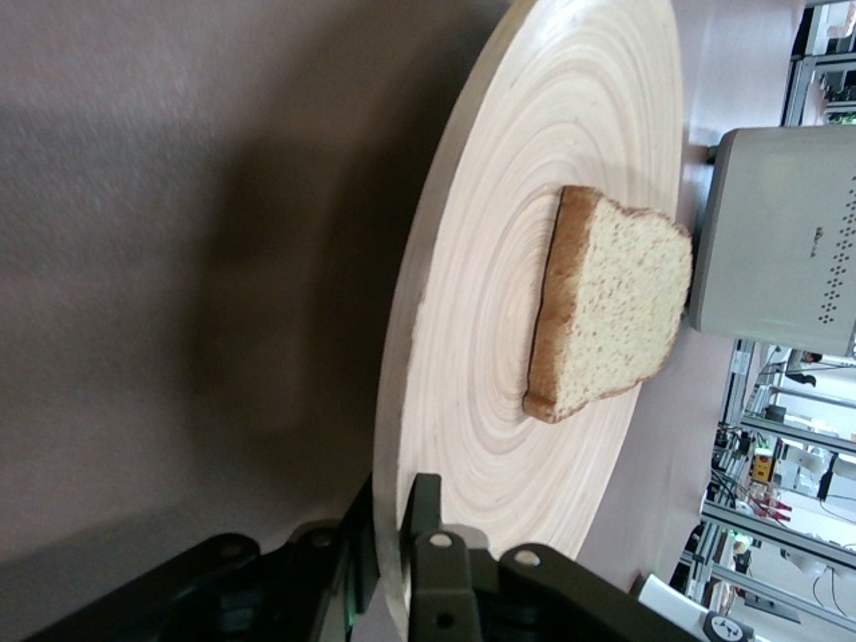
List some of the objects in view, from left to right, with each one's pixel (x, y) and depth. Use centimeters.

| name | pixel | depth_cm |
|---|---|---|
| bread slice | [617, 280] | 29.1 |
| white electronic device | [776, 256] | 56.7 |

